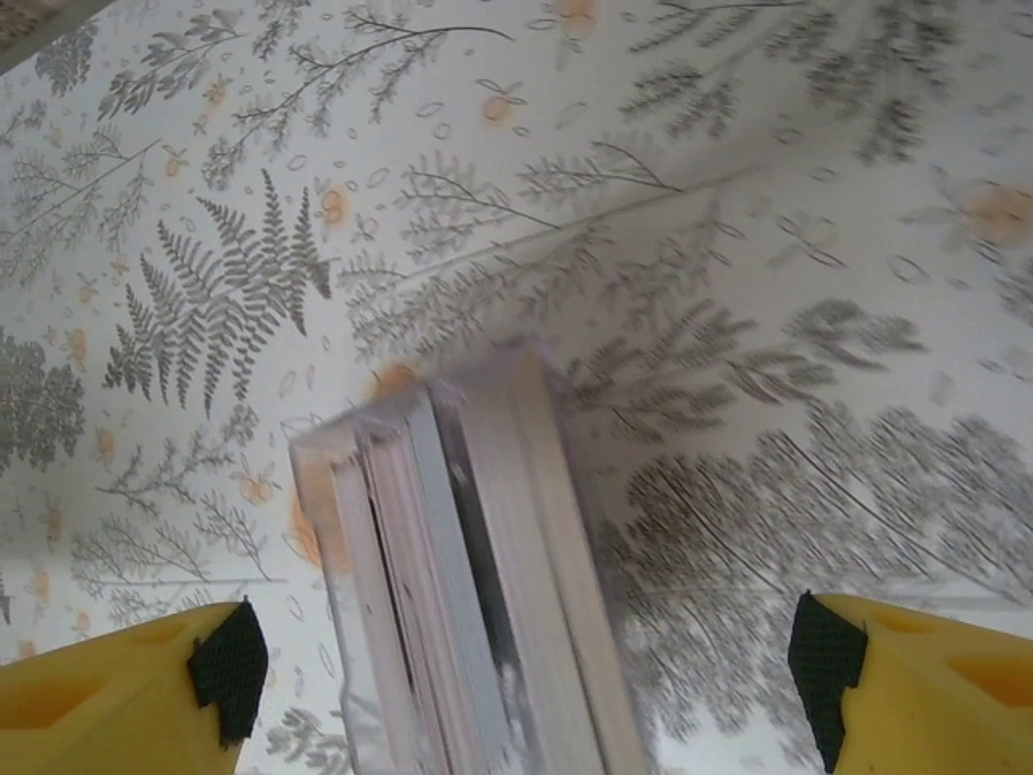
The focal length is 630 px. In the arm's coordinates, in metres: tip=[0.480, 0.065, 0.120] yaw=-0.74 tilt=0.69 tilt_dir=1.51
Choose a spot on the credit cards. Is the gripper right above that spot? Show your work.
Credit cards: at (485, 551)
Going straight down, the gripper lands at: (593, 588)
Offset right in the picture ≈ -0.029 m
Offset up in the picture ≈ 0.003 m
Picture right, in the arm's axes = (cos(yaw), sin(yaw)) = (cos(-0.74), sin(-0.74)) = (0.738, -0.674)
Picture up, in the arm's axes = (-sin(yaw), cos(yaw)) = (0.674, 0.738)
Move = offset right · picture right + offset up · picture up = -0.029 · (0.738, -0.674) + 0.003 · (0.674, 0.738) = (-0.019, 0.022) m
Target = tip + move = (0.480, 0.065) + (-0.019, 0.022) = (0.461, 0.087) m
Length of the move = √((-0.019)² + 0.022²) = 0.029 m
Lined up (within 0.02 m)? 0.029 ≥ 0.02, so no
